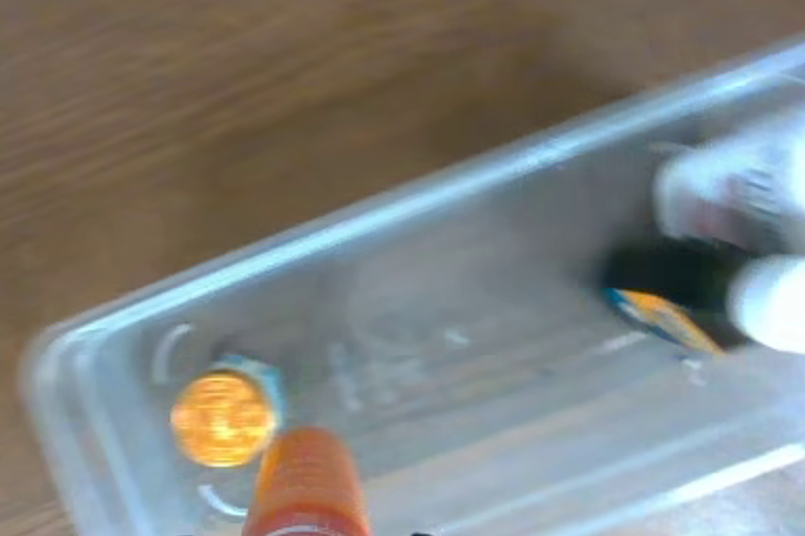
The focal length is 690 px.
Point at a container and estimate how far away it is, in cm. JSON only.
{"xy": [530, 423], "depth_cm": 33.4}
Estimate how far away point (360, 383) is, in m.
0.334
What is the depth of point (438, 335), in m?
0.331
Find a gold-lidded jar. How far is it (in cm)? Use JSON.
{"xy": [228, 410], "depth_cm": 27.8}
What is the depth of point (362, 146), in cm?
32.5
